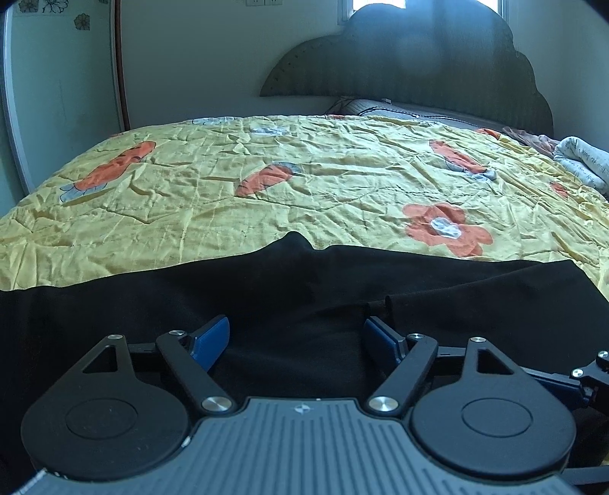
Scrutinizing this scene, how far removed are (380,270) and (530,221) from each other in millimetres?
269

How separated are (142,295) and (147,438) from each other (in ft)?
0.441

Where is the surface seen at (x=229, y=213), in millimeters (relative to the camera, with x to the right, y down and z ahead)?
(-69, -41, 268)

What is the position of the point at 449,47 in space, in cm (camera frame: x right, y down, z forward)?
(81.1, -113.7, 107.8)

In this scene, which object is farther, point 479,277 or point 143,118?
point 143,118

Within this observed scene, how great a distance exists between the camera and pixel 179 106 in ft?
4.007

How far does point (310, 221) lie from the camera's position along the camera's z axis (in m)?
0.260

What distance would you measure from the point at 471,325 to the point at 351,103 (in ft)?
4.074

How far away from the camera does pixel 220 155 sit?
0.401 metres

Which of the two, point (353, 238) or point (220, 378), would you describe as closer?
point (220, 378)

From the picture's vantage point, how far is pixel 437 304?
163 millimetres

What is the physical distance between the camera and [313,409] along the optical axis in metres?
0.060

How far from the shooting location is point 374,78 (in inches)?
47.64

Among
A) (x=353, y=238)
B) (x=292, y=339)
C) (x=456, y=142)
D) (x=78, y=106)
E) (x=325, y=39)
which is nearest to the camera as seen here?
(x=292, y=339)

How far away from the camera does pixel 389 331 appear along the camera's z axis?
4.52 inches

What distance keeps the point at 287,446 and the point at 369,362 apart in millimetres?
93

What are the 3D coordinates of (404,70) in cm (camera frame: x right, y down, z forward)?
(53.6, -96.3, 117.7)

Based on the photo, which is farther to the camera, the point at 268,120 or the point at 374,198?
the point at 268,120

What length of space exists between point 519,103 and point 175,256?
2.142 meters

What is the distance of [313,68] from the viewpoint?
1.168 metres

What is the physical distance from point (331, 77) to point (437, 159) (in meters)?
1.082

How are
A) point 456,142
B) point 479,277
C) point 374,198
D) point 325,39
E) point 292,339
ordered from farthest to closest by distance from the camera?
point 325,39, point 456,142, point 374,198, point 479,277, point 292,339

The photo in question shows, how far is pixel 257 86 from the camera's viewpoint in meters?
1.218
